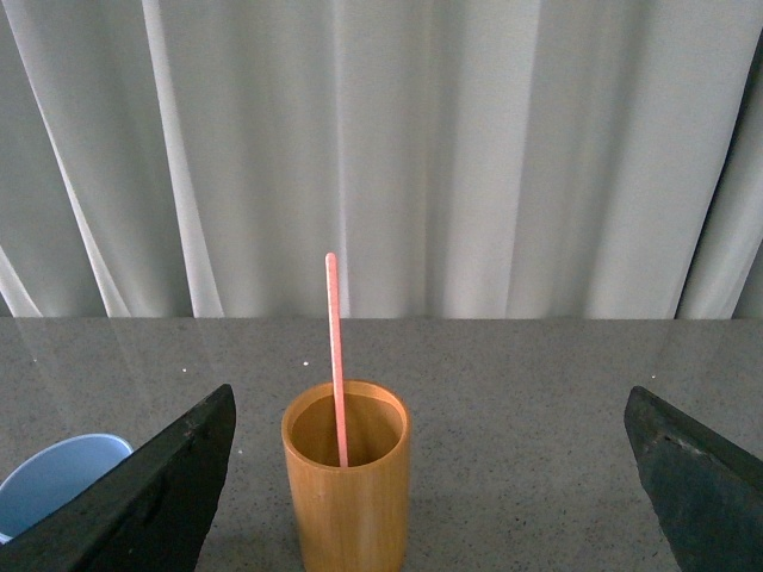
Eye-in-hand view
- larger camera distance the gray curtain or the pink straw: The gray curtain
